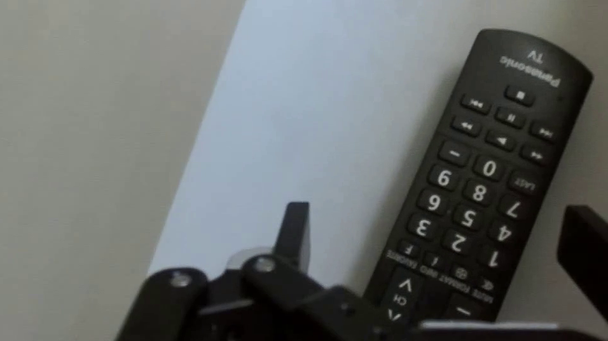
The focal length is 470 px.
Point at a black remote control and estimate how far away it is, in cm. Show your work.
Position in the image: (460, 232)
Edges: (422, 160), (537, 210)
Size in pixels = √((537 - 422)² + (210 - 160)²) = 125 px
Physical size ≈ 4.6 cm
Distance = focal length × physical size / size in pixels = 470 × 4.6 / 125 = 17.3 cm
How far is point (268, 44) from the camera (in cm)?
21.7
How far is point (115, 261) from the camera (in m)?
0.179
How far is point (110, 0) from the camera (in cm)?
13.4
